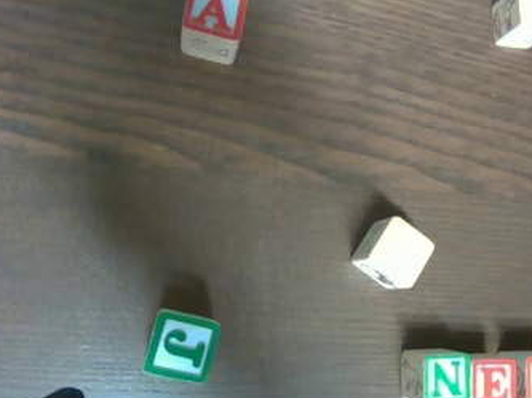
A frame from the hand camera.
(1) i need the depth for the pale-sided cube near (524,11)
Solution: ~334 mm
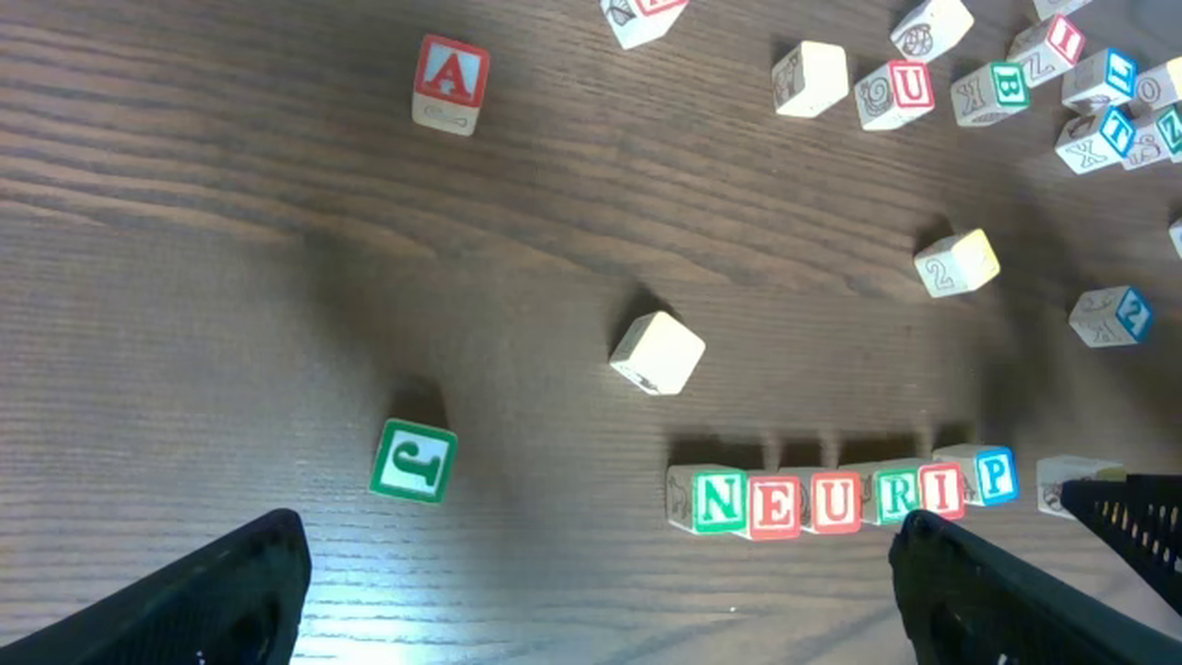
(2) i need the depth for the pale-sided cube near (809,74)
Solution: ~334 mm
